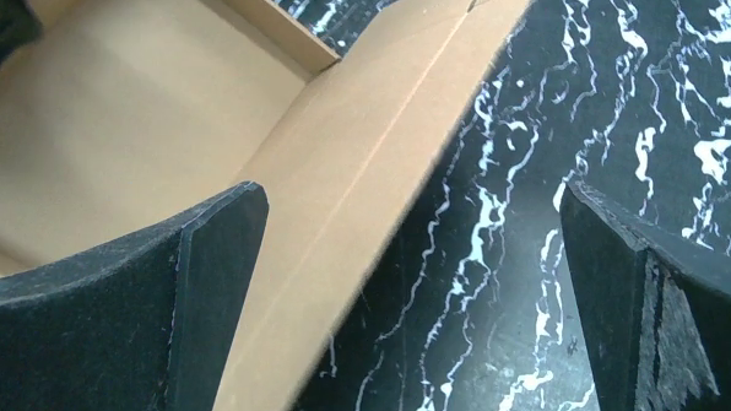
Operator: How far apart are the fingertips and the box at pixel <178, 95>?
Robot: 34.9 cm
